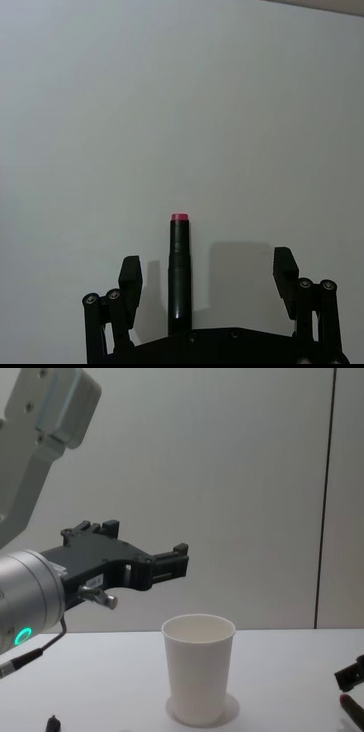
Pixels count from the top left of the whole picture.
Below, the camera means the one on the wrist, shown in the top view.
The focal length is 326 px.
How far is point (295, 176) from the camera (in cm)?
27.2
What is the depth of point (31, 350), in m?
0.21
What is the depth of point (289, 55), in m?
0.32
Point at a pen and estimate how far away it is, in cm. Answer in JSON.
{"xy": [178, 269], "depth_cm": 22.0}
